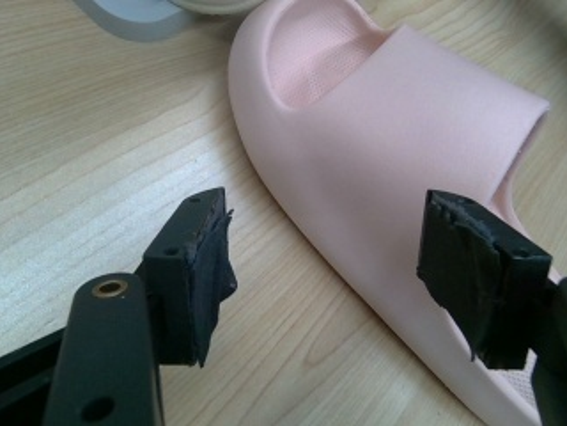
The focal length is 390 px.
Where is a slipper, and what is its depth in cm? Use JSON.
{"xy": [376, 119], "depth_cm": 15.2}
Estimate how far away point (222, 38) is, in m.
0.208
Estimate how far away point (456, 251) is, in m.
0.089
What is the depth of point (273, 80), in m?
0.174
